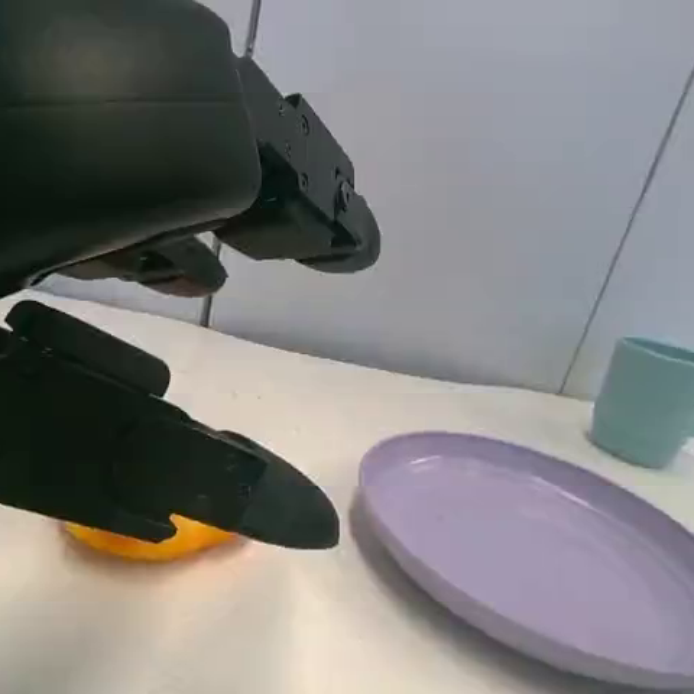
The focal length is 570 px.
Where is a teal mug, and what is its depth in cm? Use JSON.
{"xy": [655, 398], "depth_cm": 45.4}
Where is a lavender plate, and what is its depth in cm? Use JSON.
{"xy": [522, 557], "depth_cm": 30.8}
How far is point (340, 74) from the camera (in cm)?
48.9
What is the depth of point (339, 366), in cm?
56.1
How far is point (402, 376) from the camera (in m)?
0.572
